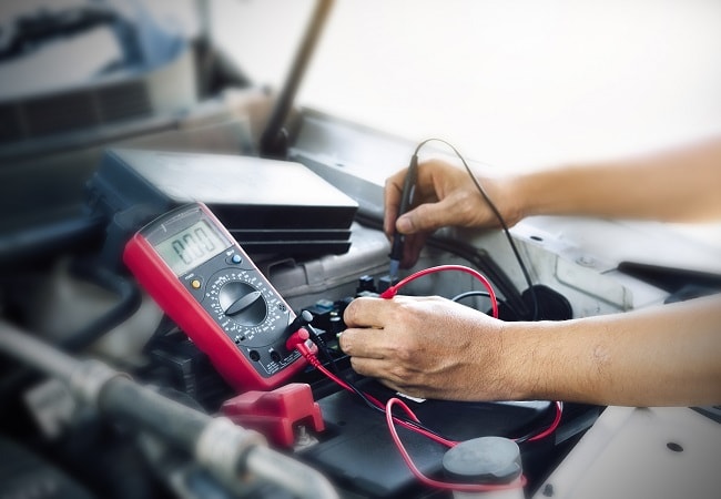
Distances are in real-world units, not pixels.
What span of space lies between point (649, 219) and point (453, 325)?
51 centimetres

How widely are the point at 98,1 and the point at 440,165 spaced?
98 centimetres

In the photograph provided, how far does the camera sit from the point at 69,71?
5.06 ft

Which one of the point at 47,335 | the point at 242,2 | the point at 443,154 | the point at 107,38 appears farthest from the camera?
the point at 242,2

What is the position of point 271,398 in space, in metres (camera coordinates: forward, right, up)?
(0.75, -0.09, -0.15)

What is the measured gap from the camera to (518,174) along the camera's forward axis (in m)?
1.20

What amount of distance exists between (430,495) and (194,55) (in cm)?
151

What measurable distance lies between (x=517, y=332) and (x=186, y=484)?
0.46 m

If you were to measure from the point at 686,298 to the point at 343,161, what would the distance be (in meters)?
0.72

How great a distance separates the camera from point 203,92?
1897 mm

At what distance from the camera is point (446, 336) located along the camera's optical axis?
2.72 ft

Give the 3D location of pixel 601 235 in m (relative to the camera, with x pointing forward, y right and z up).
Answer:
(1.13, 0.37, 0.02)

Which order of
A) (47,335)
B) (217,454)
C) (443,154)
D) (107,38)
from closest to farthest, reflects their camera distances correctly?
(217,454) < (47,335) < (443,154) < (107,38)

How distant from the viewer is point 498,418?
813 millimetres

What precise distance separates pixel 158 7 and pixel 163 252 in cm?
122

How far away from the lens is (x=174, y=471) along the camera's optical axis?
0.46 meters

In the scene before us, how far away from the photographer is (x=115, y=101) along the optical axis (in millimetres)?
1504

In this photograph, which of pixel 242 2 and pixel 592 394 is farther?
pixel 242 2

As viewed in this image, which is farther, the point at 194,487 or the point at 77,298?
the point at 77,298

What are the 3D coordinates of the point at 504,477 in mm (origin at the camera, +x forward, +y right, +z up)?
(645, 127, -201)

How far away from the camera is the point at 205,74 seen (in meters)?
1.94

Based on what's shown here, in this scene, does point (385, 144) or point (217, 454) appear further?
point (385, 144)

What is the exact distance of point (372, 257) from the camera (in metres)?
1.15
